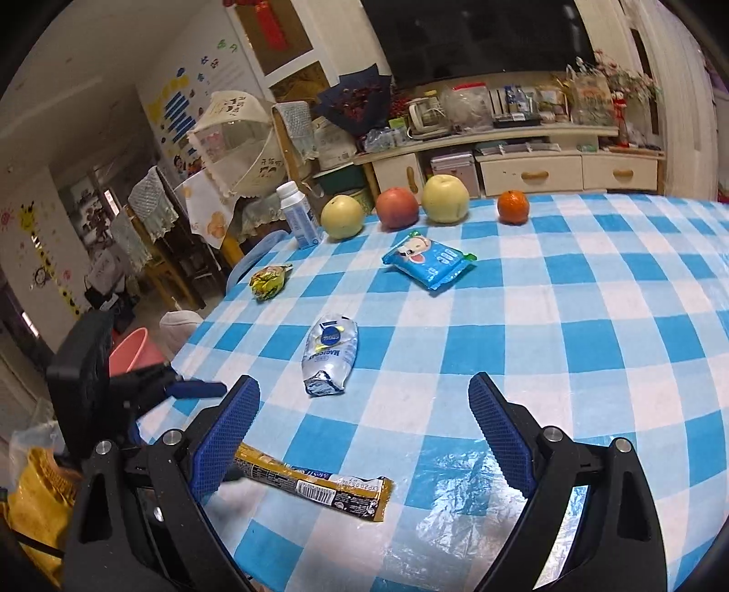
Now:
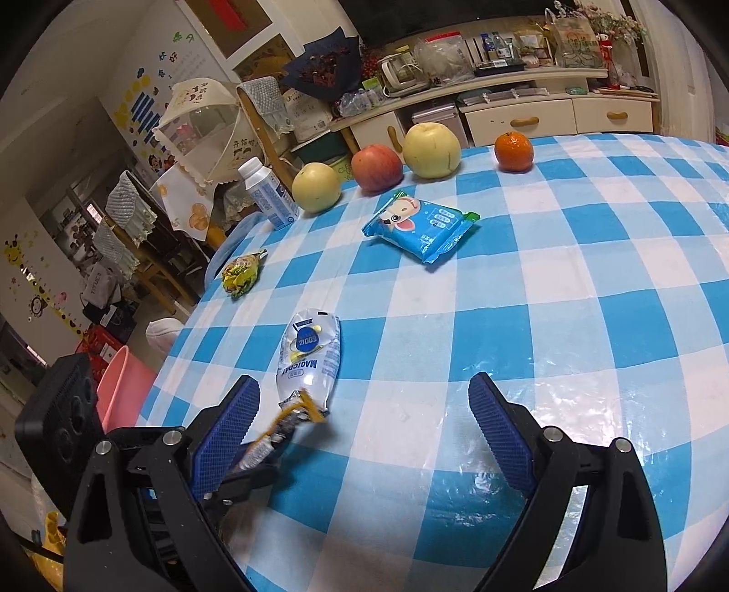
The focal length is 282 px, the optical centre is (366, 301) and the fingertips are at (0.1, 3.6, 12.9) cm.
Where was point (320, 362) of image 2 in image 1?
[342, 352]
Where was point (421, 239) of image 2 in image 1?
[429, 271]
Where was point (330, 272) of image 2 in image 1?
[351, 289]
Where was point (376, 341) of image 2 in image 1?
[386, 343]
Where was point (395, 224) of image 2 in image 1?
[409, 257]
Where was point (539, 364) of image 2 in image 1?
[509, 366]
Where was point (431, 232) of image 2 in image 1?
[437, 266]
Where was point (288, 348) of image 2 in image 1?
[313, 341]
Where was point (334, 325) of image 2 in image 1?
[353, 328]
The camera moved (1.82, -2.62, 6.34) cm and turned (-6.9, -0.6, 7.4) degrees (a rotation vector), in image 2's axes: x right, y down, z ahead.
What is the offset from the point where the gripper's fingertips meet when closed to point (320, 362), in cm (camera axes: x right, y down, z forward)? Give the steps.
In image 1: (342, 352)
Lens distortion: small
With the camera's turn undone = (342, 352) rotated by (6.9, 0.6, -7.4) degrees = (350, 320)
Parallax in y = 320 - 362 = -42 px
Pixels from centre = 320 - 301 = 19 px
Depth = (focal length * move down - pixels from centre * move ahead) / parallax = (282 * (-2.62) - 19 * 6.34) / (-42) = (-738.84 - 120.46) / (-42) = -859.3 / (-42) = 20.5 cm
Right of the camera ~ -3.5 cm
Down from the camera ~ 4.5 cm
From the fingertips = (right, down, depth) - fingertips = (-3.5, 4.5, 20.5) - (0.1, 3.6, 12.9) = (-3.6, 0.9, 7.6) cm
Would the fingertips close on that exact spot? no
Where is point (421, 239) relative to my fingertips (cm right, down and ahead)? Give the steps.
In image 1: (429, 271)
Lens distortion: small
With the camera's turn undone = (429, 271) rotated by (6.9, 0.6, -7.4) degrees = (427, 228)
Parallax in y = 228 - 239 = -11 px
Pixels from centre = 228 - 301 = -73 px
Depth = (focal length * move down - pixels from centre * move ahead) / parallax = (282 * (-2.62) - (-73) * 6.34) / (-11) = (-738.84 - (-462.82)) / (-11) = -276.02 / (-11) = 25.1 cm
Right of the camera ~ 5.0 cm
Down from the camera ~ -5.7 cm
From the fingertips = (right, down, depth) - fingertips = (5.0, -5.7, 25.1) - (0.1, 3.6, 12.9) = (4.9, -9.3, 12.2) cm
Would the fingertips close on that exact spot? no
